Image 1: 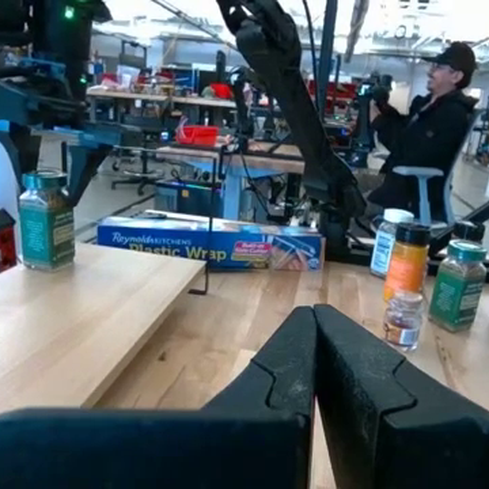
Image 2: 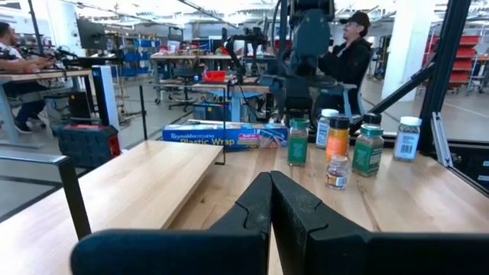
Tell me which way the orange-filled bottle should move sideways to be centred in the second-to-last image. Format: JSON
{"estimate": "left"}
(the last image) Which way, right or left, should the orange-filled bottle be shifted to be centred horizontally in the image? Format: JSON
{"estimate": "left"}
